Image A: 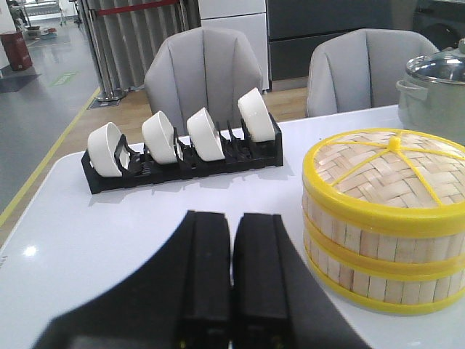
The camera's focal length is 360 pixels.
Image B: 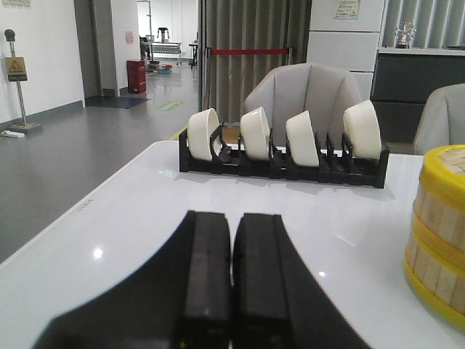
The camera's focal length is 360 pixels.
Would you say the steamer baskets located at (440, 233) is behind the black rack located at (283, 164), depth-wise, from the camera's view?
Nope.
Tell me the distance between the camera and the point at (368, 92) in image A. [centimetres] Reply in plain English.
The camera is 114.9 cm from the point at (368, 92) in image A.
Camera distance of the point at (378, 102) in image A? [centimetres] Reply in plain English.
Estimated at 115.0 cm.
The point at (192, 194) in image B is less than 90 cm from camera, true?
Yep.
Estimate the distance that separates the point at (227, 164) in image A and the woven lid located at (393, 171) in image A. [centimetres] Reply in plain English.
Around 38.6 cm, point to point.
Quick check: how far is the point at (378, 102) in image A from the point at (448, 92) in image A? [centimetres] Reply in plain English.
My estimate is 45.8 cm.
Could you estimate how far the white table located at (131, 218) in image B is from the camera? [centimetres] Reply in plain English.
It's 55.3 cm away.
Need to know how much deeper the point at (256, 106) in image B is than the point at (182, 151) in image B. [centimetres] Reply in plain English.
79.6 cm farther.
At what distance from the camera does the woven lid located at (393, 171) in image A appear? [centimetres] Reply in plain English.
That's 41.1 cm.
